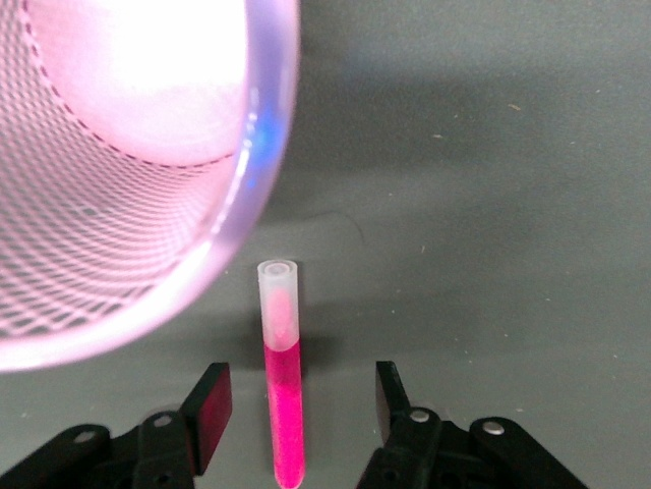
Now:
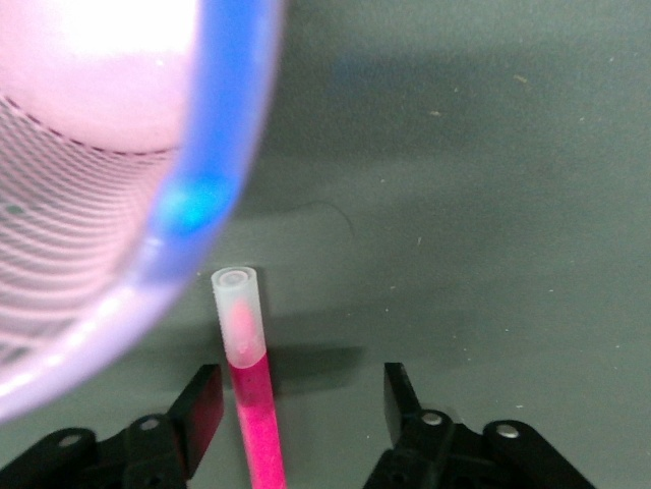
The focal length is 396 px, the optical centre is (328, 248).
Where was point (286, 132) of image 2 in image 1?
[306, 151]
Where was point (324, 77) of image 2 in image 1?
[340, 105]
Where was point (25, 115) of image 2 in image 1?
[92, 134]
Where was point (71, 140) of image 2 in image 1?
[126, 154]
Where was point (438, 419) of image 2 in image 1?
on the gripper
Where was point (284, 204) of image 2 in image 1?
[302, 213]
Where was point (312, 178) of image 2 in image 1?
[328, 191]
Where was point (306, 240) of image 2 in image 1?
[321, 245]
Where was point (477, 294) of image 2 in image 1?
[477, 300]
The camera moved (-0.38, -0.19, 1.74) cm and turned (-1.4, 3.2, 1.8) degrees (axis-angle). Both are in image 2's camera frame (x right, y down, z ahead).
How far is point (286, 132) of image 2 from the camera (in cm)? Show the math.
In image 1: (306, 151)
Lens distortion: small
Without the rotation = (306, 151) rotated by (1.4, -3.2, -1.8) degrees = (280, 141)
Shift in y = 141 - 132 = 9 px, too small to triangulate
Depth: about 12.2 cm
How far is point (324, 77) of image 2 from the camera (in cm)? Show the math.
In image 1: (340, 105)
Lens distortion: small
Without the rotation = (340, 105) rotated by (1.4, -3.2, -1.8) degrees = (313, 94)
Shift in y = 94 - 77 = 17 px
Pixels from centre = 94 - 248 = -154 px
Depth = (focal length * move down - pixels from centre * move ahead) / shift = (396 * (-0.19) - (-154) * 1.74) / 17 = (-75.24 - (-267.96)) / 17 = 192.72 / 17 = 11.3 cm
